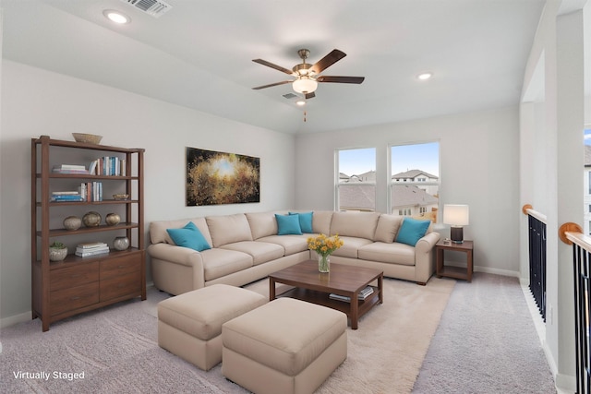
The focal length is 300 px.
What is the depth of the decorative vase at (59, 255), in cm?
294.7
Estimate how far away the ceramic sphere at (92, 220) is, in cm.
324.2
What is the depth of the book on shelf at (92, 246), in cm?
324.1
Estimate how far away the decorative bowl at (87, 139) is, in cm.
315.4
